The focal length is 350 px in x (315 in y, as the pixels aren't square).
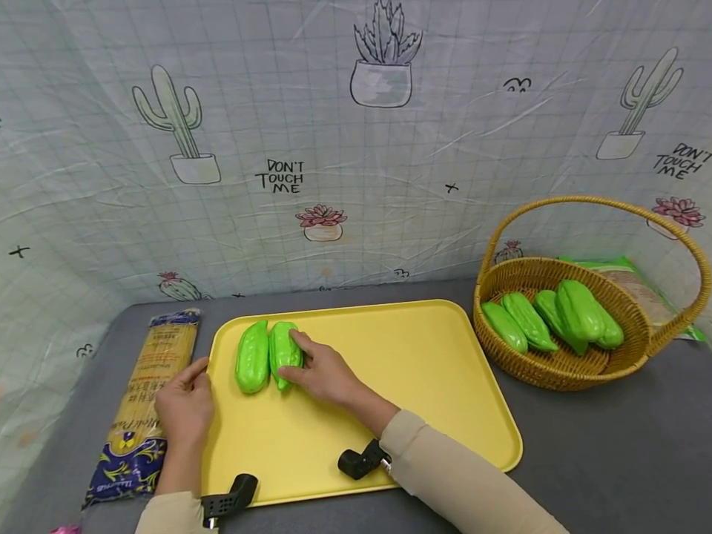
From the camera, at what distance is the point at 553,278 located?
0.632 m

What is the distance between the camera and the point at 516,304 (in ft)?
1.892

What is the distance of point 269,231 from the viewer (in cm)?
59.8

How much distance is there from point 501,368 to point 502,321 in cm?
8.0

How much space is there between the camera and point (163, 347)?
558 mm

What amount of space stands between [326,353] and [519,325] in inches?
12.15

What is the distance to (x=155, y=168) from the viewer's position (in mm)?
492

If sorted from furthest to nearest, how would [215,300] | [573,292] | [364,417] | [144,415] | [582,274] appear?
[215,300]
[582,274]
[573,292]
[144,415]
[364,417]

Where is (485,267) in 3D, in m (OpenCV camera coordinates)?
(0.209, 0.000, 0.552)

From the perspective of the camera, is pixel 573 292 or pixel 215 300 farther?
pixel 215 300

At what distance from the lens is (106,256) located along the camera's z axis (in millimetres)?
566

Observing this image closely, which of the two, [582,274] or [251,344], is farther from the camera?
[582,274]

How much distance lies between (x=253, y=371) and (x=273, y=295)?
0.727 feet

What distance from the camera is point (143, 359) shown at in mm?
543

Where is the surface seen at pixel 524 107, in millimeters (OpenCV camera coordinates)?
(235, -246, 479)

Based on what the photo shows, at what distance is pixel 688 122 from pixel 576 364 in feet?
1.427

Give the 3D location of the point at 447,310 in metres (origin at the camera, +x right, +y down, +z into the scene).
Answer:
(0.159, 0.083, 0.595)

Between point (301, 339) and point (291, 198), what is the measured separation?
0.243 meters

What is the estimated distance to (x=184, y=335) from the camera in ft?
1.908

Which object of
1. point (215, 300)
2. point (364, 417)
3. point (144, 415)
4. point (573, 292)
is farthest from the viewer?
point (215, 300)

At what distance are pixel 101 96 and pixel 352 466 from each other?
560 millimetres

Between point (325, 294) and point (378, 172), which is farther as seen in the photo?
point (325, 294)

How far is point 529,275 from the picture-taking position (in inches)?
25.30
